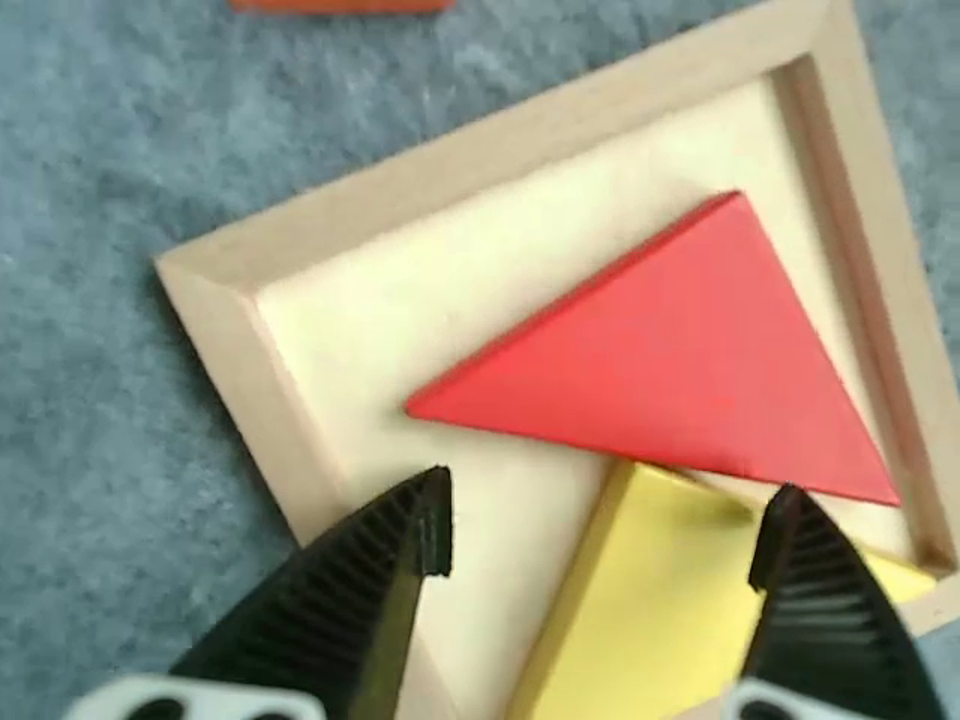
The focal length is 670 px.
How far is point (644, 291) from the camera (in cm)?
11.4
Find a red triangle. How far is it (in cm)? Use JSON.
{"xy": [675, 345], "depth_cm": 11.6}
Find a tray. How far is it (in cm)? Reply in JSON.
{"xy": [227, 287], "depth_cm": 10.7}
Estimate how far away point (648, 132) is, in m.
0.119
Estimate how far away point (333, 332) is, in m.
0.114
